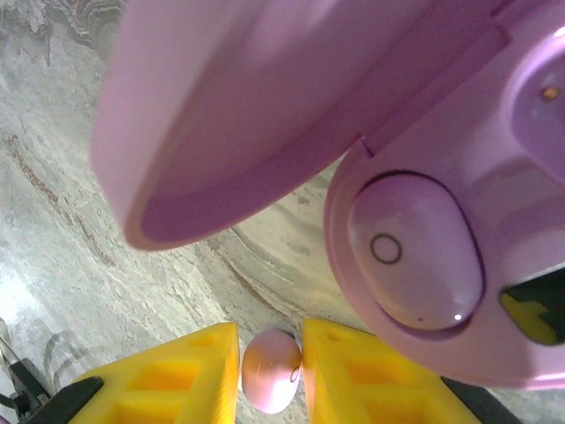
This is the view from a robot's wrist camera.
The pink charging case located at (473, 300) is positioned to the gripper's right.
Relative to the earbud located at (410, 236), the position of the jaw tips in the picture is lower.
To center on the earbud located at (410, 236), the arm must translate right.
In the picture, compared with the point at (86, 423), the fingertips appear higher.
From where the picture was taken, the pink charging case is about 1.8 in away.
